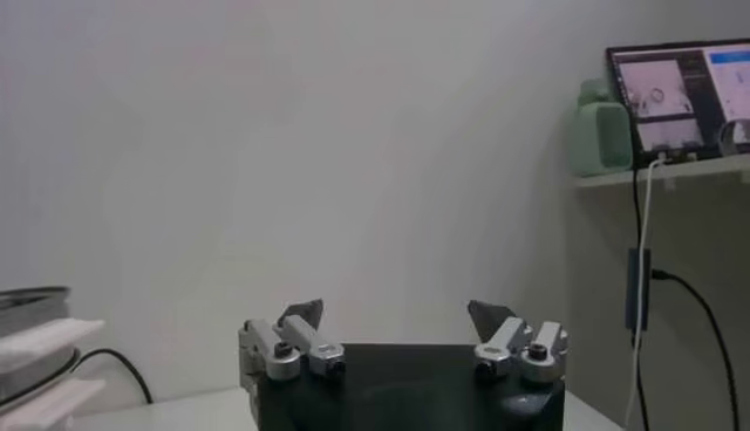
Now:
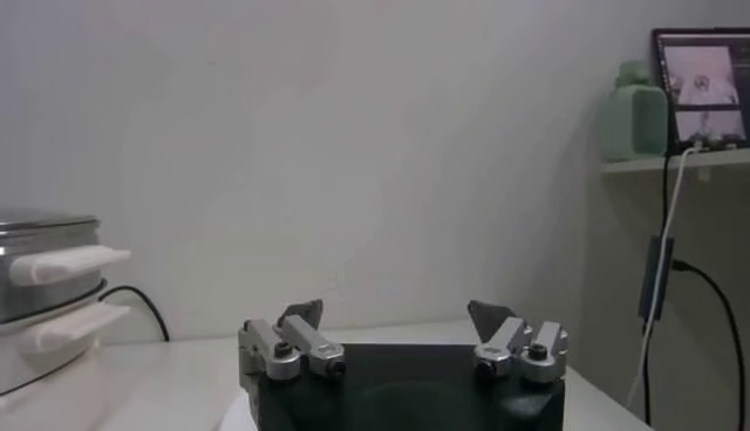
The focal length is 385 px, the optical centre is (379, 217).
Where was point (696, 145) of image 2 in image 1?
[660, 157]
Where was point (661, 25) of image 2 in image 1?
[614, 44]
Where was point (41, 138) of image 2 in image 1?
[3, 203]
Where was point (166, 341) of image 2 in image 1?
[149, 404]
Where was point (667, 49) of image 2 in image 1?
[622, 66]
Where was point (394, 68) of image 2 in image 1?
[364, 104]
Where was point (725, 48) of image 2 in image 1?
[675, 61]
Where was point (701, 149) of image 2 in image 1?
[665, 160]
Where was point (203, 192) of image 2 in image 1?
[179, 243]
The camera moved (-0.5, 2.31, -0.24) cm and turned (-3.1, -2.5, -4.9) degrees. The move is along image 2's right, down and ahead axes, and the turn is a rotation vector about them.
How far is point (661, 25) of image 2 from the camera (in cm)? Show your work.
Same point in image 1: (614, 44)
Lens distortion: small
Without the rotation = (614, 44) rotated by (3.1, 2.5, 4.9) degrees = (660, 36)
Shift in y = 36 - 25 = 11 px
Pixels from centre = 36 - 217 = -181 px
Depth = (focal length · move down - pixels from centre · move ahead) / shift = (385 · 2.31 - (-181) · (-0.24)) / 11 = (889.35 - 43.44) / 11 = 845.91 / 11 = 76.9 cm
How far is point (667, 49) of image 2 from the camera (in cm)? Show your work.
Same point in image 1: (622, 66)
Lens distortion: small
Without the rotation = (622, 66) rotated by (3.1, 2.5, 4.9) degrees = (666, 60)
Shift in y = 60 - 49 = 11 px
Pixels from centre = 60 - 217 = -157 px
Depth = (focal length · move down - pixels from centre · move ahead) / shift = (385 · 2.31 - (-157) · (-0.24)) / 11 = (889.35 - 37.68) / 11 = 851.67 / 11 = 77.4 cm
